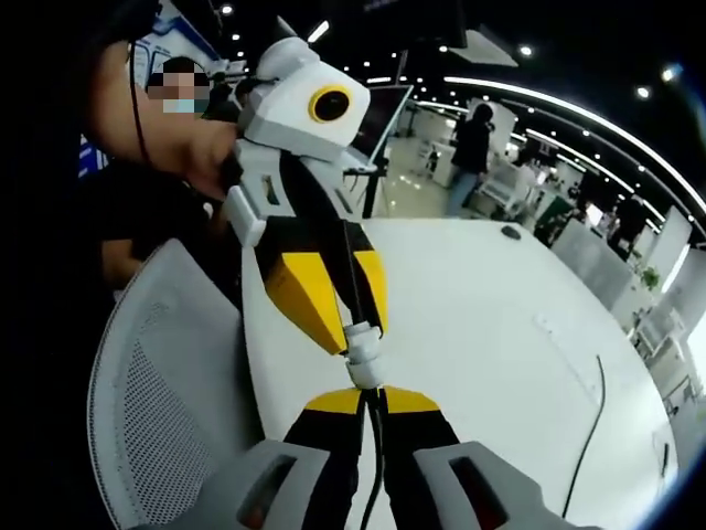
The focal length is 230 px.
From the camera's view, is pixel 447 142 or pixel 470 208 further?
pixel 447 142

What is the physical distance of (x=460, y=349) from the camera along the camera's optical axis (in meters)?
0.35

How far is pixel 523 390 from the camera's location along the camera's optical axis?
0.29 metres

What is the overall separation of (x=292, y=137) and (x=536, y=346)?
54.1cm

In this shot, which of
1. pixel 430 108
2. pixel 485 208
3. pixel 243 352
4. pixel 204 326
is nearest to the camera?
pixel 204 326

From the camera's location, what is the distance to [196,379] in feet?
0.63

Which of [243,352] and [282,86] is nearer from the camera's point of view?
[282,86]

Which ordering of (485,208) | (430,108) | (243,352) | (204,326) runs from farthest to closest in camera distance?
1. (430,108)
2. (485,208)
3. (243,352)
4. (204,326)

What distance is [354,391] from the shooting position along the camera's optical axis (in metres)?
0.10

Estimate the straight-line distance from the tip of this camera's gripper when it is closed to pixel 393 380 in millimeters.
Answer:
191

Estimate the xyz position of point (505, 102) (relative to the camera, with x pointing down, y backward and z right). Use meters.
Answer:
(-3.880, -3.435, 3.220)

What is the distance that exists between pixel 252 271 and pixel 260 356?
0.598 feet

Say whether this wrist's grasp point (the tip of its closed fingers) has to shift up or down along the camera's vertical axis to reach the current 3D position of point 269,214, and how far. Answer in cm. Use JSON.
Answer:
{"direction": "up", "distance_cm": 8.9}

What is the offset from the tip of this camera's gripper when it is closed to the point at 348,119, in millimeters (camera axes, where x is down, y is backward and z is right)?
(-165, -7, -14)

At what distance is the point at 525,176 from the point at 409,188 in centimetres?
173.6

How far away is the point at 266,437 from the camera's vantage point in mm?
200

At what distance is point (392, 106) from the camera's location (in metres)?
0.45

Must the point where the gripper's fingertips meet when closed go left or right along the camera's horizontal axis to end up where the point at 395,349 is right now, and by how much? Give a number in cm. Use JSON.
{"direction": "right", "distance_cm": 4.4}

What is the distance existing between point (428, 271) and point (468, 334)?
0.18m

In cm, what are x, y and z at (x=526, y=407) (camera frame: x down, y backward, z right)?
(22.2, -26.8, 27.1)

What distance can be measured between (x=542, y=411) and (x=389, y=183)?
11.270ft

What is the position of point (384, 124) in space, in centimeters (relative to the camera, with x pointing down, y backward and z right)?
(-36.0, -47.8, 5.1)

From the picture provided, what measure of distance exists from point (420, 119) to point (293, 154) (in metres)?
5.99

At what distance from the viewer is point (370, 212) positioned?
2.583 ft

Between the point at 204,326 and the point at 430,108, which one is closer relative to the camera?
the point at 204,326

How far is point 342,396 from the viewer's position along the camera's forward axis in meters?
0.09

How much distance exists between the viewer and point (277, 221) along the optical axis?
101mm
